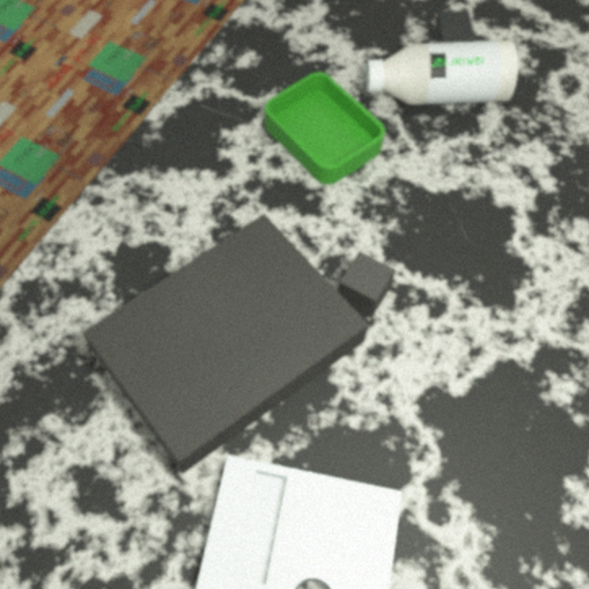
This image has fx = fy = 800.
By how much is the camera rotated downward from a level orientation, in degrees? Approx. 61°.
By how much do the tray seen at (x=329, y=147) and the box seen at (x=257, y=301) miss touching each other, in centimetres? Approx. 7.7 centimeters.
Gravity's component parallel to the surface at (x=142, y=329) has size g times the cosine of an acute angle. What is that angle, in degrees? Approx. 90°.
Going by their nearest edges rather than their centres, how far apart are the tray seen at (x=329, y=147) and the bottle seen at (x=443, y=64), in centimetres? Approx. 1.7 centimeters.
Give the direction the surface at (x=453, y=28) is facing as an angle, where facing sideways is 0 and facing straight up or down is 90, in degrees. Approx. 90°.
